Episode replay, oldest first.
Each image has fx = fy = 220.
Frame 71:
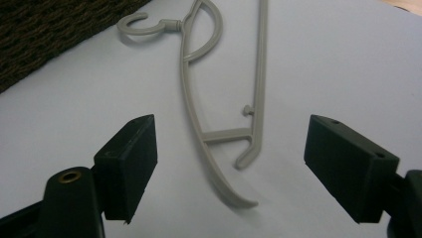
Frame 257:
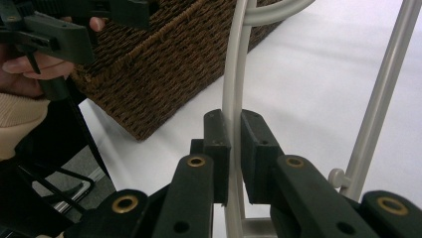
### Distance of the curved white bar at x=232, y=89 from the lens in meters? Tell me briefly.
Maybe 0.08 m.

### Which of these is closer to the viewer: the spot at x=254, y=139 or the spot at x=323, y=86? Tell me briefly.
the spot at x=254, y=139

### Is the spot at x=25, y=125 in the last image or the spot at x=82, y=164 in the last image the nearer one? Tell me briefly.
The spot at x=25, y=125 in the last image is closer to the camera.

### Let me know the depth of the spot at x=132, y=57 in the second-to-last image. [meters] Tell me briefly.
Around 0.26 m.

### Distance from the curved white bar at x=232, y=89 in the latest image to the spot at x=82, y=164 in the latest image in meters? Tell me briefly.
About 1.59 m.

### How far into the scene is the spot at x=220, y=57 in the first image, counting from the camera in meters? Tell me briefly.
Looks like 0.26 m.

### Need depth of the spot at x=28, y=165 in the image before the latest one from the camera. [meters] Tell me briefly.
Depth: 0.21 m.

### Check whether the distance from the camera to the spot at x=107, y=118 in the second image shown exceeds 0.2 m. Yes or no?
Yes.

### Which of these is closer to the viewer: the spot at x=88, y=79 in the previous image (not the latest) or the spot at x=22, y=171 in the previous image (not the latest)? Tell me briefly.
I'd say the spot at x=22, y=171 in the previous image (not the latest).

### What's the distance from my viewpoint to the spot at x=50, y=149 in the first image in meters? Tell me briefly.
Around 0.21 m.

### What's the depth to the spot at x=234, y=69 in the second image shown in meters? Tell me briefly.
Depth: 0.08 m.

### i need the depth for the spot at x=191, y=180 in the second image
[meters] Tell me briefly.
Depth: 0.06 m.

